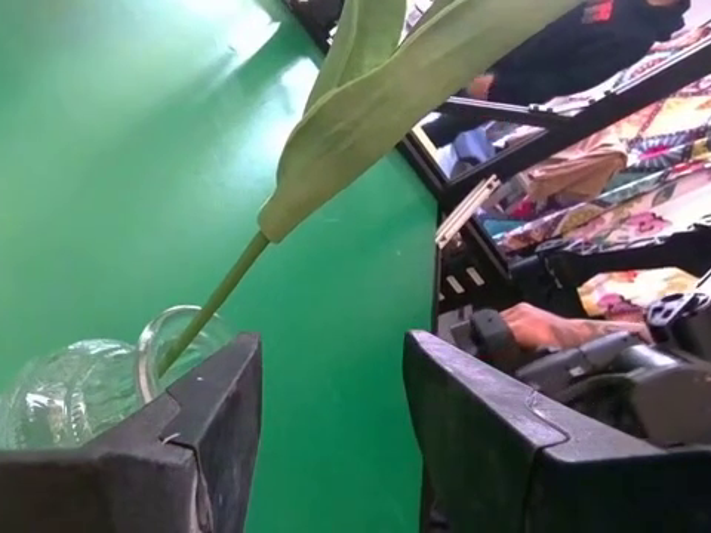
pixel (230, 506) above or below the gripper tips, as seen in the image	Below.
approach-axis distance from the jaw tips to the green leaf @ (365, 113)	0.012 meters.
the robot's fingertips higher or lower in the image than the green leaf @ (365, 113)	Lower.
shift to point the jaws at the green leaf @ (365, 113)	0.006 meters right, 0.052 meters up.
